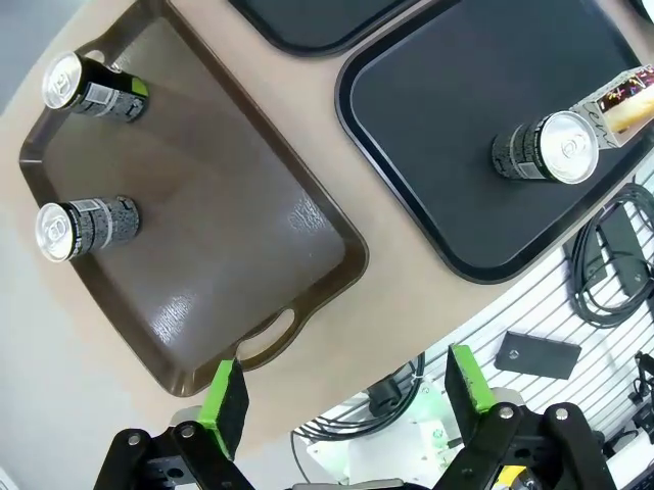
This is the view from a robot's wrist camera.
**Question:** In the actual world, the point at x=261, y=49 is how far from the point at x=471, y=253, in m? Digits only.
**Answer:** 0.293

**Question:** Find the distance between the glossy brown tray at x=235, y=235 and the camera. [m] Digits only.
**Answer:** 0.367

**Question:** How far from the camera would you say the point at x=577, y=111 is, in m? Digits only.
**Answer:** 0.297

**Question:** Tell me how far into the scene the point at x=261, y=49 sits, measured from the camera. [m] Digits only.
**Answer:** 0.330

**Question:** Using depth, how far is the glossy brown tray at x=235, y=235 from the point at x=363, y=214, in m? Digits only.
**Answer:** 0.129

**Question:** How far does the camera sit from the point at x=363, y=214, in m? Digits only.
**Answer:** 0.352

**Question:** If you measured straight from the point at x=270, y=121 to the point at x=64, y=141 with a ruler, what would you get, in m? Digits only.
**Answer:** 0.273

